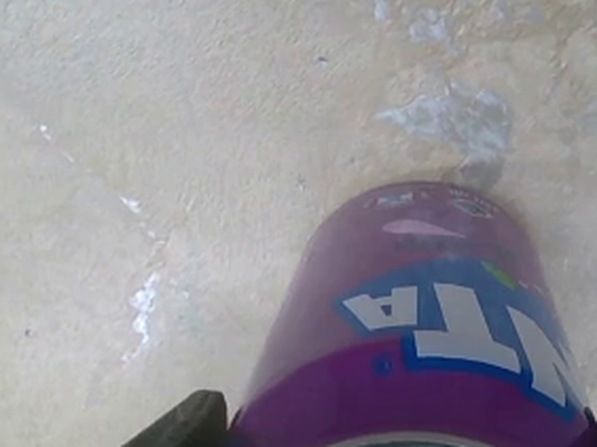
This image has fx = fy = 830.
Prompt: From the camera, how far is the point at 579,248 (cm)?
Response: 20.9

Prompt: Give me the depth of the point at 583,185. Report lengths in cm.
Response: 20.3

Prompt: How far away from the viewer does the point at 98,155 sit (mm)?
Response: 226

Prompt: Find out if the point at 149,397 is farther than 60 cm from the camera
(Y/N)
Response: N.

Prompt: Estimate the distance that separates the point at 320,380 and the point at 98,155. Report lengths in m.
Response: 0.125

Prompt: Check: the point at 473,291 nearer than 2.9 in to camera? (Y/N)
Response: N.

